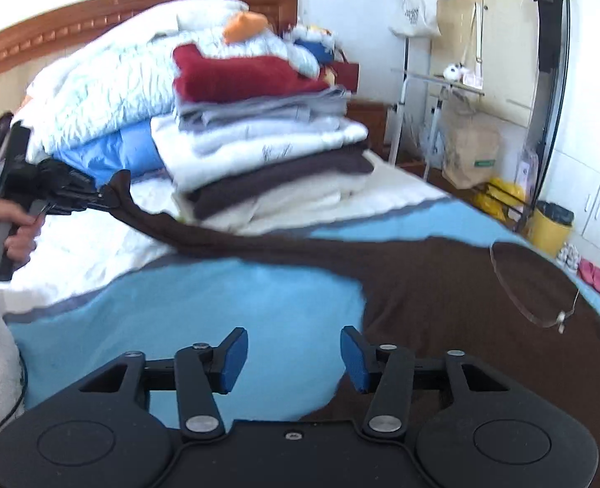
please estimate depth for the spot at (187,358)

3.3 inches

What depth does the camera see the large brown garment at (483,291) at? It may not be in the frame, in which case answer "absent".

14.6 inches

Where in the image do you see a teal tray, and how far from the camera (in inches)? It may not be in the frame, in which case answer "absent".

absent

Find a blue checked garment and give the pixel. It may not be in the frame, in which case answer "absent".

absent

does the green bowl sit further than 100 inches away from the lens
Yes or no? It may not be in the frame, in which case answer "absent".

absent

